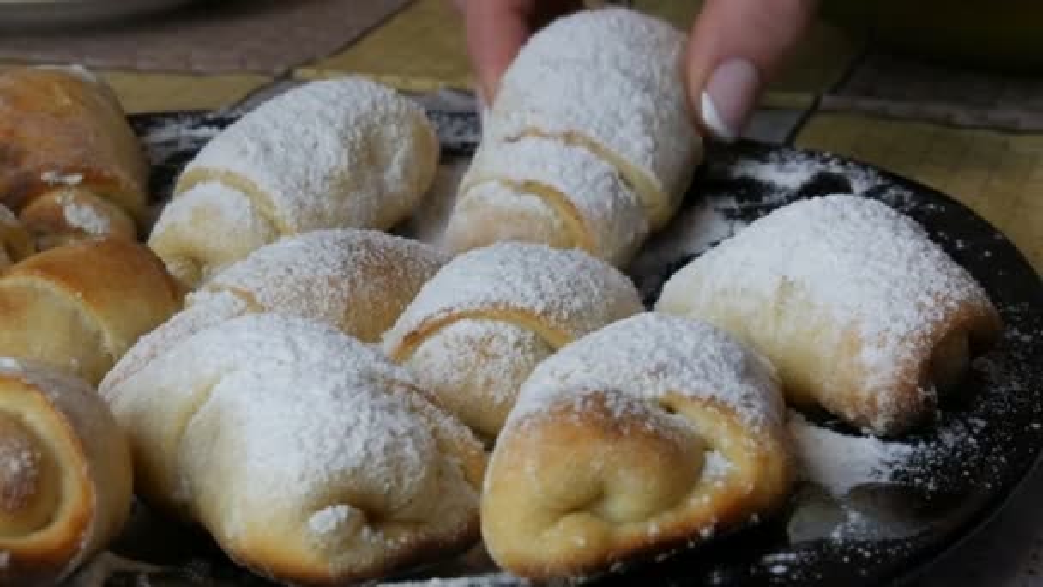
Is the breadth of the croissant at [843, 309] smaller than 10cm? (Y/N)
Y

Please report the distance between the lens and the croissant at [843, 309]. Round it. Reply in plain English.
Relative to the camera, the croissant at [843, 309] sits at a depth of 60cm.

